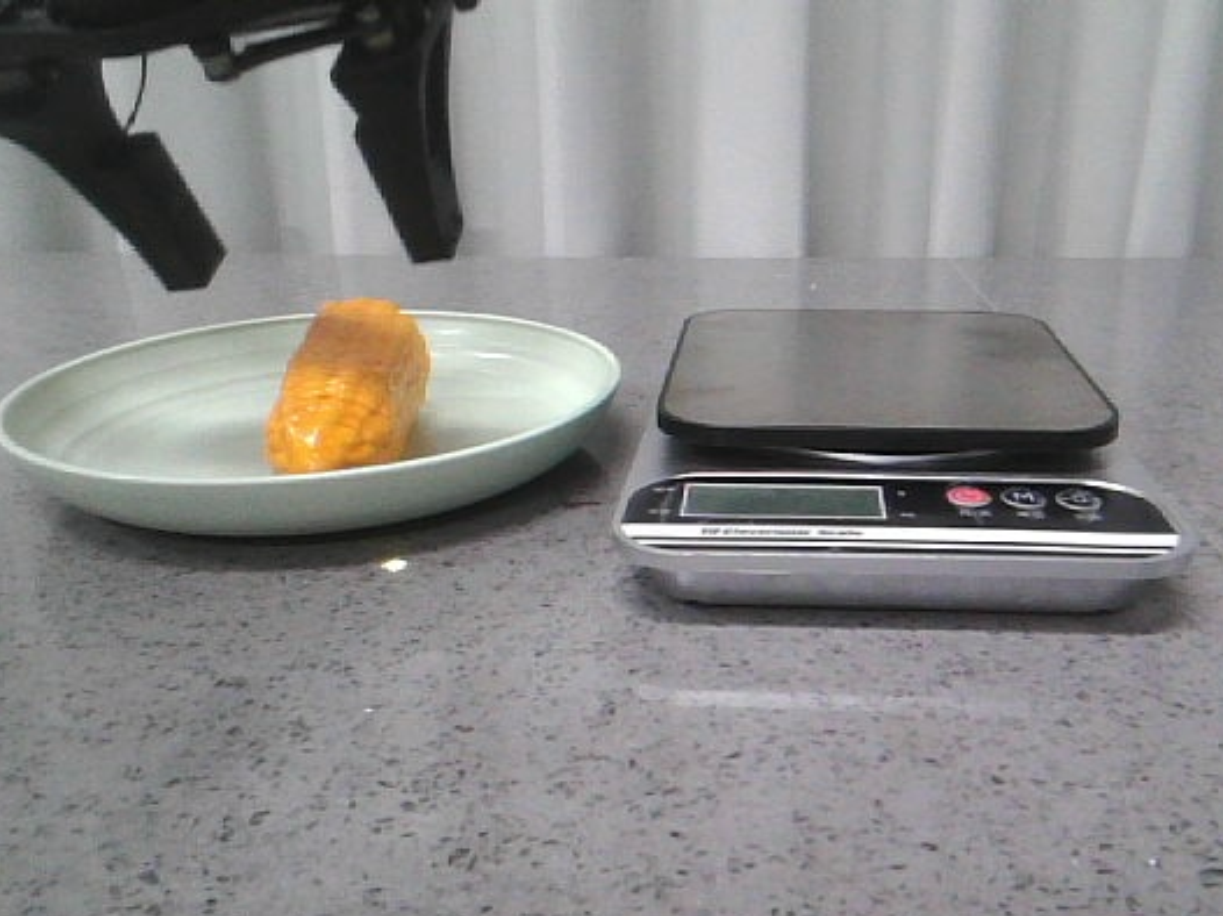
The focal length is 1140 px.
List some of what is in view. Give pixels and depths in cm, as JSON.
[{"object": "silver black kitchen scale", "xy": [854, 447], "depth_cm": 32.3}]
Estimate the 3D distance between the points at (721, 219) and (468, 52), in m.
0.219
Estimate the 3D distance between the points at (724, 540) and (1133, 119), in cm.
62.4
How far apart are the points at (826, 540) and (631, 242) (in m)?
0.579
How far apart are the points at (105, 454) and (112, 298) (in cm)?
56.1
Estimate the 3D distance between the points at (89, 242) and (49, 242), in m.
0.042
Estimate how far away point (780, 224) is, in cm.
75.2
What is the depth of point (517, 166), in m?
0.805
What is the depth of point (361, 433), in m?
0.326
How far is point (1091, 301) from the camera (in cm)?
83.2
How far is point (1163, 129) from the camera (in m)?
0.730
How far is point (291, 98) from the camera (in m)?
0.806
